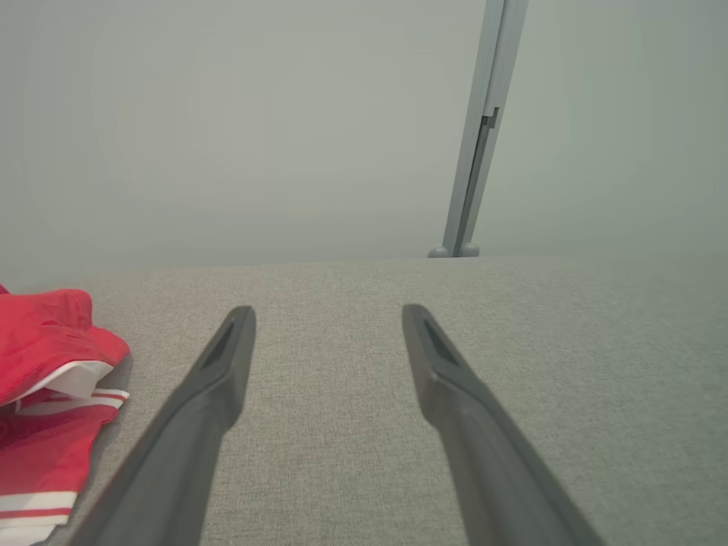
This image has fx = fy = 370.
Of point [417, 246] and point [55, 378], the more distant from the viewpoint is point [417, 246].
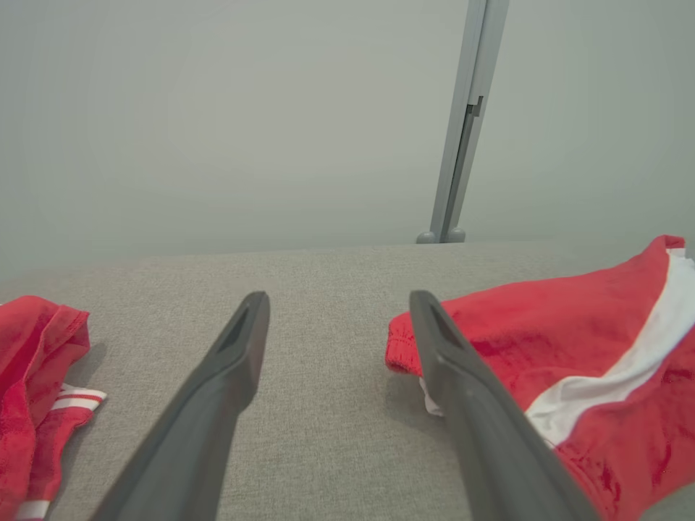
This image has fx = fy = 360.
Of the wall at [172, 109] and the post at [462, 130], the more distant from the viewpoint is the post.
